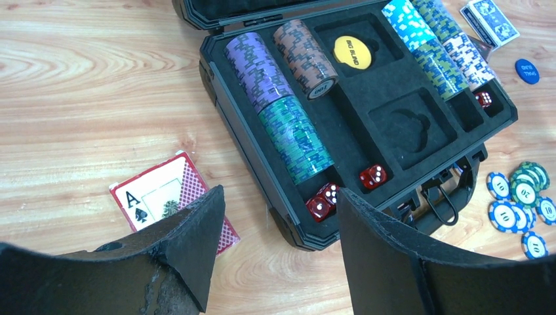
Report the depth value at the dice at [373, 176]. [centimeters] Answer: Close to 26.0 cm.
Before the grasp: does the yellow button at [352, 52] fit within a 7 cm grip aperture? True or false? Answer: True
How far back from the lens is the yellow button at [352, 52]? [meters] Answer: Depth: 0.322 m.
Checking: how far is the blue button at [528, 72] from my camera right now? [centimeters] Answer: The camera is 47.2 cm from the blue button at [528, 72].
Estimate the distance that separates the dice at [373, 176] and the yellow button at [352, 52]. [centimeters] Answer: They're about 15.1 cm apart.
